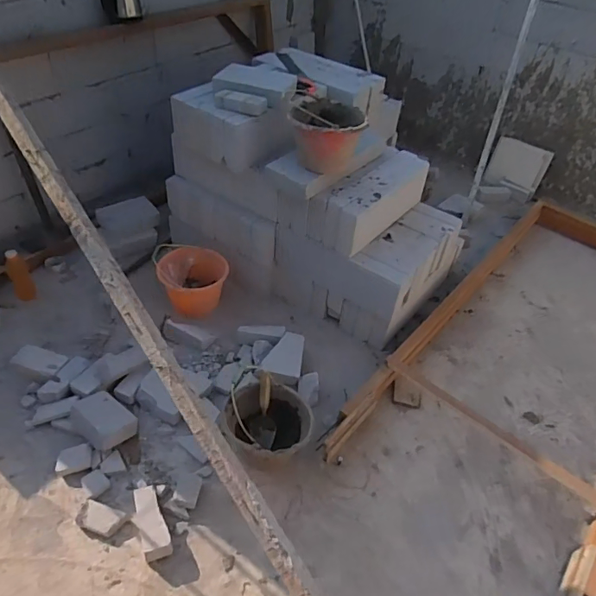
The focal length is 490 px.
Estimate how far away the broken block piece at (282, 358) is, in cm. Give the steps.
Opposite edges: (304, 337), (272, 376)
True size ≈ 19.3 cm
Size in the image = √((304 - 272)² + (376 - 337)²) = 50 px
Distance = focal length · true size / size in the image = 490 · 19.3 / 50 = 189.1 cm
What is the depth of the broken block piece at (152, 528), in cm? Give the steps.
Opposite edges: (137, 488), (161, 558)
True size ≈ 22.7 cm
Size in the image = √((161 - 137)² + (558 - 488)²) = 74 px
Distance = focal length · true size / size in the image = 490 · 22.7 / 74 = 150.3 cm
